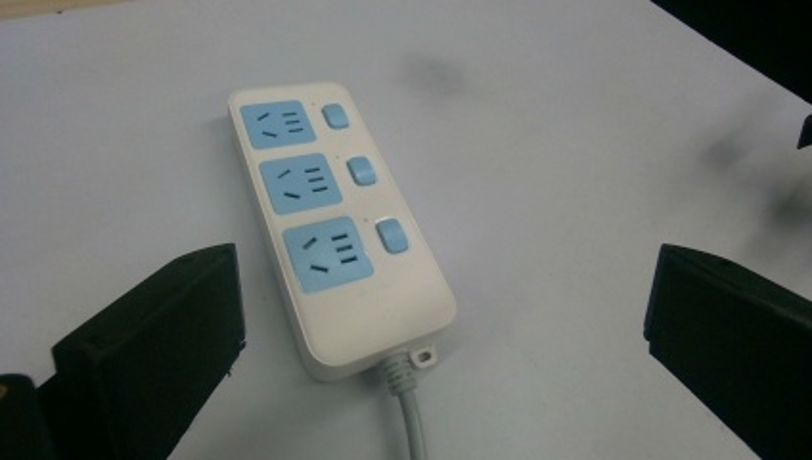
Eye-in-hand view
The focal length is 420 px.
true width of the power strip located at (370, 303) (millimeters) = 72
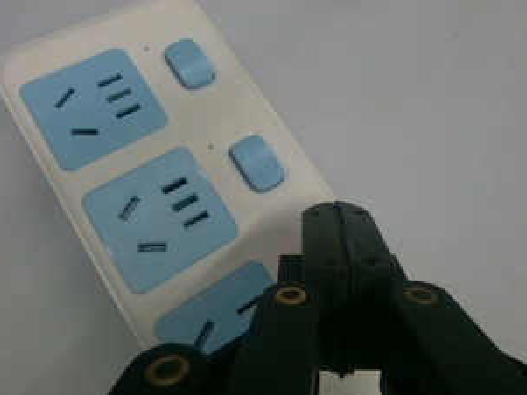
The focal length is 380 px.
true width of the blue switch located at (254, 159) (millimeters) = 12
